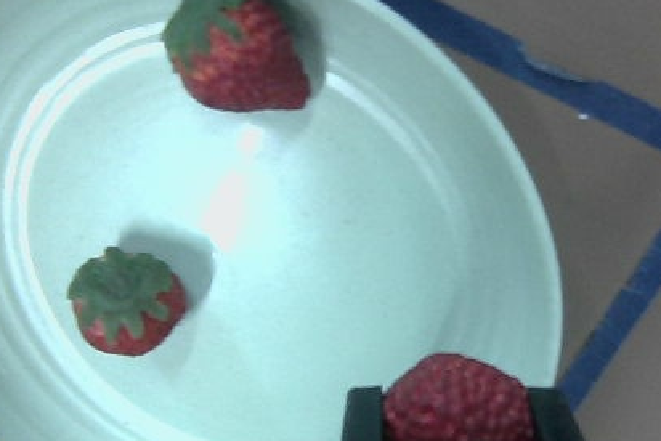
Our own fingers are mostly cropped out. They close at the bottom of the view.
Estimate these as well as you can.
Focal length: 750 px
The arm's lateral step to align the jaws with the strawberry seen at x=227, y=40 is 5.4 cm left.
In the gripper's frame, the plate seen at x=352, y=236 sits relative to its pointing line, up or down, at 2.9 cm up.
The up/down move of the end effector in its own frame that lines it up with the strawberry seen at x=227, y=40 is 8.3 cm up.
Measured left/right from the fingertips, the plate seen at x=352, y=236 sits 2.8 cm left.
